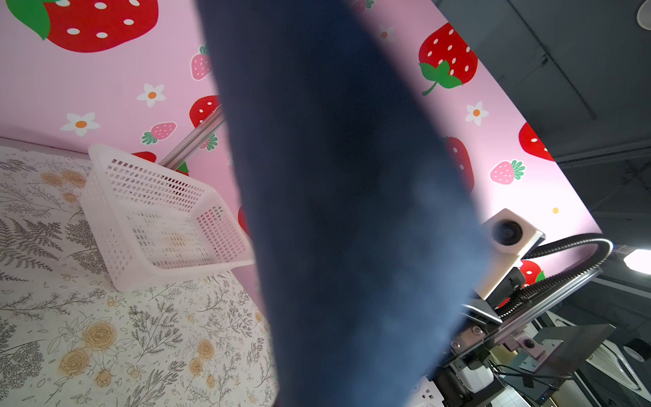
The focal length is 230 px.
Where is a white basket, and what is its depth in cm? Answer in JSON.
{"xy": [168, 233], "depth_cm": 57.0}
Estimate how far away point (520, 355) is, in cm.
66.7
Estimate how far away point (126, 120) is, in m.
0.542
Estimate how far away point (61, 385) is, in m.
0.265
